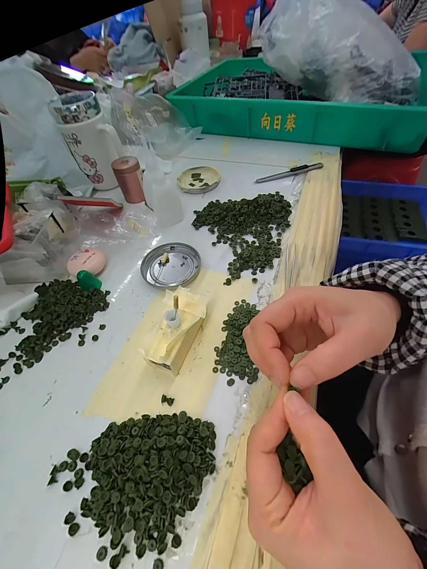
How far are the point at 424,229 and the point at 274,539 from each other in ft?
3.456

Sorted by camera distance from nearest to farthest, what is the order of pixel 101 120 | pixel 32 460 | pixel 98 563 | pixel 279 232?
pixel 98 563 → pixel 32 460 → pixel 279 232 → pixel 101 120

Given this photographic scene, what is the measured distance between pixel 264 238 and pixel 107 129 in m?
0.315

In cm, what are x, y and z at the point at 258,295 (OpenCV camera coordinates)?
(5.5, 1.3, 29.0)

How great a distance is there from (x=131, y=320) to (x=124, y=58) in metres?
0.903

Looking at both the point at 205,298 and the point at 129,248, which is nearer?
the point at 205,298

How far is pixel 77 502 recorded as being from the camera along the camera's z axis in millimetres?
185

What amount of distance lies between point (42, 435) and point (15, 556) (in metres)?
0.075

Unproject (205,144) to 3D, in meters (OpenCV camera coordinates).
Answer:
(-0.019, -0.331, 0.563)

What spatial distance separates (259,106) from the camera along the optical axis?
1.601 feet

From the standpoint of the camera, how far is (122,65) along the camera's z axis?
2.518 ft

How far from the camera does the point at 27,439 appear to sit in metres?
0.216

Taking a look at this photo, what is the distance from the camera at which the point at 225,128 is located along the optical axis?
1.835 ft

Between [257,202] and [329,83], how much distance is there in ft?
1.248

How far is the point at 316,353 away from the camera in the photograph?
15.5 centimetres

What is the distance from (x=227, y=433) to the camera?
0.676 feet

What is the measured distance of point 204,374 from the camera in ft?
0.780

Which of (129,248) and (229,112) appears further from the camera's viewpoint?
(229,112)

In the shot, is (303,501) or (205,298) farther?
(205,298)

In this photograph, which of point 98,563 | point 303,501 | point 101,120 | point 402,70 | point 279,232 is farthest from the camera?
point 402,70

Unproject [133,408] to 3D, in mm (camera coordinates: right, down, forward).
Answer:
(-75, 117, 225)

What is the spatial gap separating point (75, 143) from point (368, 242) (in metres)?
0.822

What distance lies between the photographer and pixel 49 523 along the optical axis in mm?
180
